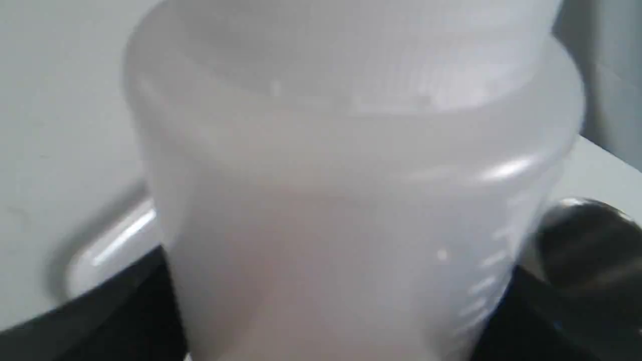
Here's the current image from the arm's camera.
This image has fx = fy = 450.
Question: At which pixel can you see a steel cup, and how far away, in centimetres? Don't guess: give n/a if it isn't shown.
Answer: (582, 241), 31.2 cm

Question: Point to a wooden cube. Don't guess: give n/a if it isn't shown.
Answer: n/a

